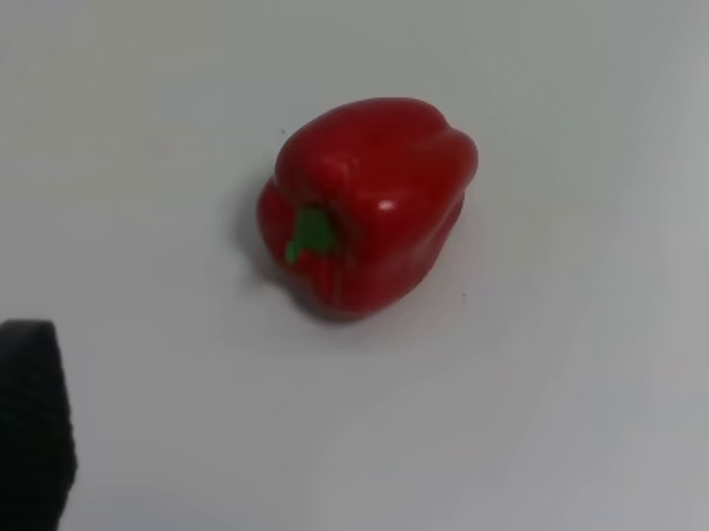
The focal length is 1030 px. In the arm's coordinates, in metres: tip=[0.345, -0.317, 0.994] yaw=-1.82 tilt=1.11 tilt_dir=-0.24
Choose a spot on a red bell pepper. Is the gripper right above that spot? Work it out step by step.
Red bell pepper: pixel (363, 198)
Where the gripper would land: below the image
Error right in the image ≈ -0.047 m
Error up in the image ≈ 0.169 m
Image right, in the arm's axes = (cos(yaw), sin(yaw)) = (cos(-1.82), sin(-1.82)) = (-0.247, -0.969)
Image up, in the arm's axes = (-sin(yaw), cos(yaw)) = (0.969, -0.247)
Move = error right · image right + error up · image up = -0.047 · (-0.247, -0.969) + 0.169 · (0.969, -0.247) = (0.175, 0.004) m
Goal = tip + move = (0.345, -0.317) + (0.175, 0.004) = (0.520, -0.313) m
Distance to move = √(0.175² + 0.004²) = 0.175 m
Lined up (within 0.02 m)? 0.175 ≥ 0.02, so no
